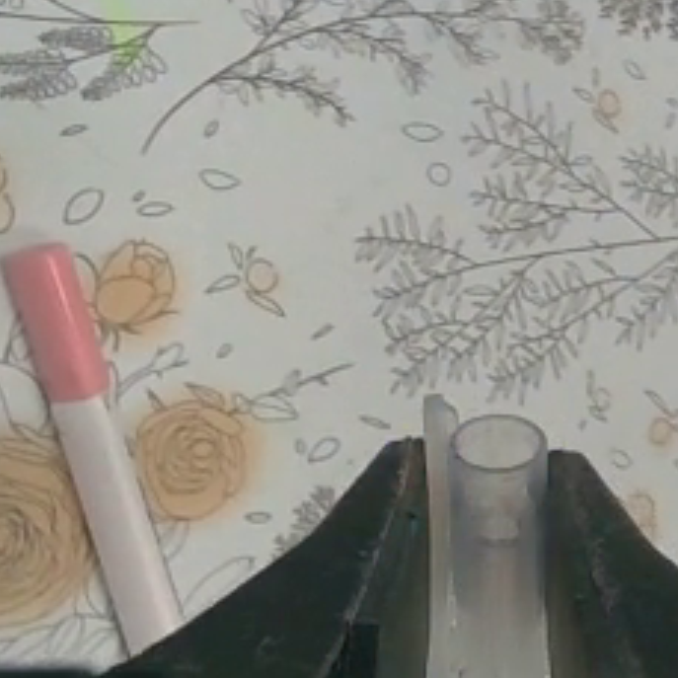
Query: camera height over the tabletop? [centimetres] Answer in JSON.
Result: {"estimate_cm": 24.1}
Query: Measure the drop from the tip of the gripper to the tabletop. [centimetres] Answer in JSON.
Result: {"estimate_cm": 12.3}
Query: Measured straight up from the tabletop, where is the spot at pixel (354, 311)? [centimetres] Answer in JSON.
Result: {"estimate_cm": 0.0}
